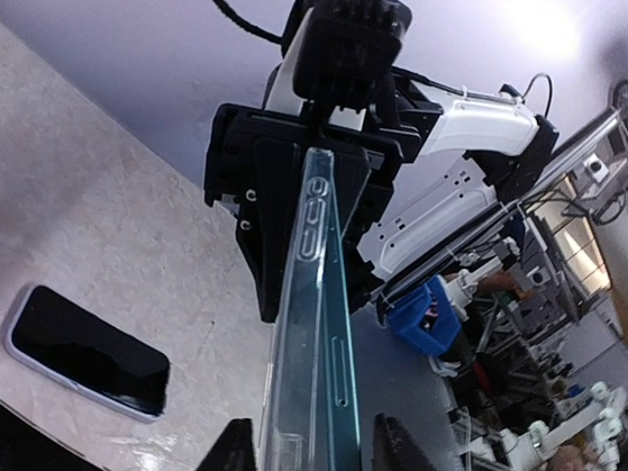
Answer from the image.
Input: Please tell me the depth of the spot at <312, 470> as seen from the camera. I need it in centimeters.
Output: Roughly 7.3 cm from the viewpoint.
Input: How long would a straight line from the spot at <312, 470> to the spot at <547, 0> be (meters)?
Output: About 0.766 m apart.
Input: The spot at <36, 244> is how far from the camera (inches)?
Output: Looks like 12.3 in.
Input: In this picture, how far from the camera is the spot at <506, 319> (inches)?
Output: It's roughly 140.9 in from the lens.
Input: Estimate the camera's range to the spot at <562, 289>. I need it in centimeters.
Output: Roughly 75.1 cm.
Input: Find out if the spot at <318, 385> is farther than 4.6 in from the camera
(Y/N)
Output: N
